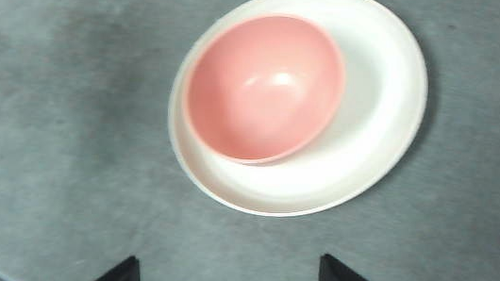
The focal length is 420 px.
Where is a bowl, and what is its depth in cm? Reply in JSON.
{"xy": [264, 84], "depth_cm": 37.8}
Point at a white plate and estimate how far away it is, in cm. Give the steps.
Location: (372, 131)
Edge pixels: (170, 101), (425, 101)
Apparent span = 425 - 170 = 255 px
True span ≈ 20.8 cm
Depth = focal length × true span / apparent span = 420 × 20.8 / 255 = 34.3 cm
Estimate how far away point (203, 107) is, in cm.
34.3
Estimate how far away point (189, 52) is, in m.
0.415
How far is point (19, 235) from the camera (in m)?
0.405
